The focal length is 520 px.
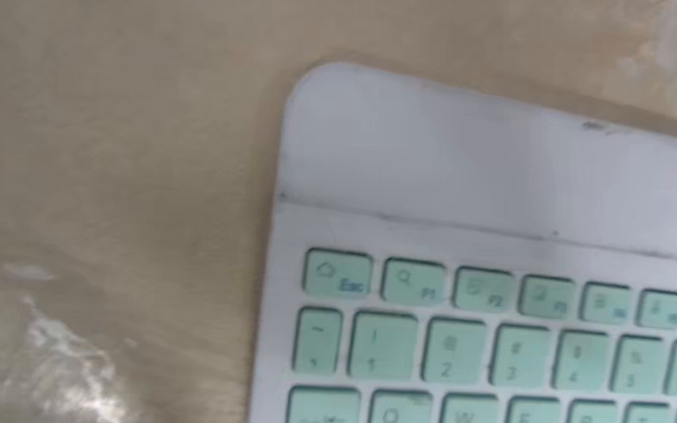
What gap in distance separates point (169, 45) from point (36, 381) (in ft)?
0.21

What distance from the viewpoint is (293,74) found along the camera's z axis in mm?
108

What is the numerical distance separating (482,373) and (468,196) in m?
0.04

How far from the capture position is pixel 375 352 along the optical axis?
0.12m

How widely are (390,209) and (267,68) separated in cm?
3.5

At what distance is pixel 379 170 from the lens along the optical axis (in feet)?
0.37

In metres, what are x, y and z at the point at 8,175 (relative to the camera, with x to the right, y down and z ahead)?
(-0.056, -0.005, 0.109)

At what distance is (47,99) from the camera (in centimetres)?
10.8

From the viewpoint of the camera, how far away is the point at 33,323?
113 millimetres

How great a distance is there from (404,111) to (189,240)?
0.161 ft

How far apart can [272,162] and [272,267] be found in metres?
0.02

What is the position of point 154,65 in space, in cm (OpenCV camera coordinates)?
(-3.2, -2.4, 10.7)

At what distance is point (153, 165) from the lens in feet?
0.36

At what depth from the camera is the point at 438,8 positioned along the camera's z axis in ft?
0.35

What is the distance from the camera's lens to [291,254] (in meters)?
0.11

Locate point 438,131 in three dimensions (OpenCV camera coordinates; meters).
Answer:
(0.022, -0.016, 0.111)

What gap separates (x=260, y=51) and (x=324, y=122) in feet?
0.06

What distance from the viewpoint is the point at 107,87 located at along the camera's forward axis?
0.11 metres
